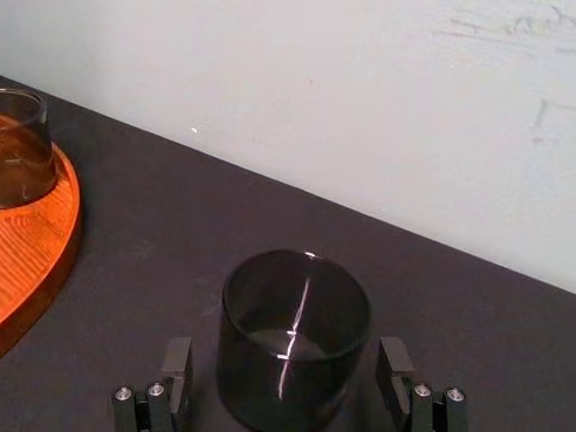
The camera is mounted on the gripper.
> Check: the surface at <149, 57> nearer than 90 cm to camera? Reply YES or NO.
YES
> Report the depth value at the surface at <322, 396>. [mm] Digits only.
194
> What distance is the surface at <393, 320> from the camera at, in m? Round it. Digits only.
0.28
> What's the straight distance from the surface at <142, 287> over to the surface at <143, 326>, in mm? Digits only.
30
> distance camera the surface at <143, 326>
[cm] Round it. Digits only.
25
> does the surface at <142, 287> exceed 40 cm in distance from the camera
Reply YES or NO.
NO
